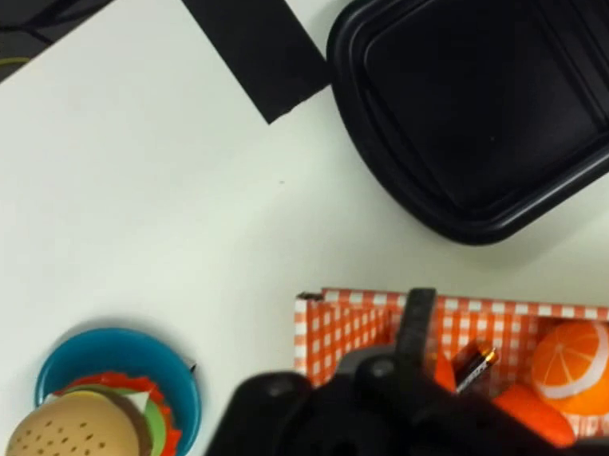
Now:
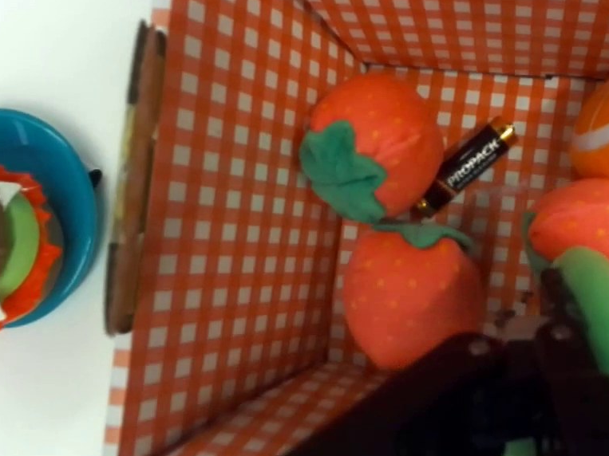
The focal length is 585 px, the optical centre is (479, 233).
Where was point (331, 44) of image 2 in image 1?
[386, 314]
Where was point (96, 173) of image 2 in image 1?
[194, 367]
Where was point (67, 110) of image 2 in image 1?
[163, 320]
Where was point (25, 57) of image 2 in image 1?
[123, 280]
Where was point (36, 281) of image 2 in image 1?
out of view
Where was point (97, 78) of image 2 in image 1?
[186, 296]
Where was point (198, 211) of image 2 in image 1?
out of view
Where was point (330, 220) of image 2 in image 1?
hidden
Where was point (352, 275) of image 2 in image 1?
out of view
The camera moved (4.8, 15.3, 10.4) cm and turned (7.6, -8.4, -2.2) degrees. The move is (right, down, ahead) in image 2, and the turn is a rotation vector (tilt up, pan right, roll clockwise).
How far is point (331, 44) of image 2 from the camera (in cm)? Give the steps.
Match in image 1: (386, 314)
Lens distortion: small
Without the rotation = (386, 314) rotated by (-7.6, 8.4, 2.2) degrees = (467, 391)
Shift in y = 391 - 44 = 347 px
Pixels from centre = 391 - 233 = 158 px
Depth = (focal length * move down - pixels from centre * move ahead) / shift = (585 * 15.3 - 158 * 10.4) / 347 = (8950.5 - 1643.2) / 347 = 7307.3 / 347 = 21.1 cm
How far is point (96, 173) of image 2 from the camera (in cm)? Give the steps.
Match in image 1: (194, 367)
Lens distortion: small
Without the rotation = (194, 367) rotated by (-7.6, 8.4, 2.2) degrees = (279, 432)
Shift in y = 432 - 173 = 259 px
Pixels from centre = 432 - 233 = 199 px
Depth = (focal length * move down - pixels from centre * move ahead) / shift = (585 * 15.3 - 199 * 10.4) / 259 = (8950.5 - 2069.6) / 259 = 6880.9 / 259 = 26.6 cm
